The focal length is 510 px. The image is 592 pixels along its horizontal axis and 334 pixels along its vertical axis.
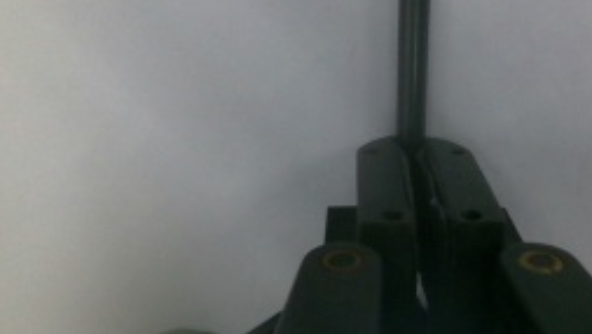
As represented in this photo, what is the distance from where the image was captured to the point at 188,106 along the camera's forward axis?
0.115 meters

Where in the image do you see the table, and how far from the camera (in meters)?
(104, 45), 0.115 meters

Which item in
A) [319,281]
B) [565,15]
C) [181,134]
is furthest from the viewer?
[181,134]

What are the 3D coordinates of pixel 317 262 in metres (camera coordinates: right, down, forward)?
(0.003, 0.013, 0.070)

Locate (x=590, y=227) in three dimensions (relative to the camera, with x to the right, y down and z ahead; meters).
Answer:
(0.063, 0.013, 0.102)

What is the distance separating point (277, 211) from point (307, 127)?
21 millimetres

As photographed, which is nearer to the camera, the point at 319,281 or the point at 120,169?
the point at 319,281

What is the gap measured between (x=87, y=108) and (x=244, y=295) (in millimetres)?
57

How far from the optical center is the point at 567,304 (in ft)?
0.189

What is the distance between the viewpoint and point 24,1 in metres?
0.117

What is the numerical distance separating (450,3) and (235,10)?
0.144 ft

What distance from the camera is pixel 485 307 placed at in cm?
7.4

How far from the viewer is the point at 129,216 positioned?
0.127 m

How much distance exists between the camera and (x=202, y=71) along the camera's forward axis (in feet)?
0.368

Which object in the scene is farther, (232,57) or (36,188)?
(36,188)

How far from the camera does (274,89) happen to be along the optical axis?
0.359ft

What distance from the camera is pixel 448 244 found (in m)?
0.072
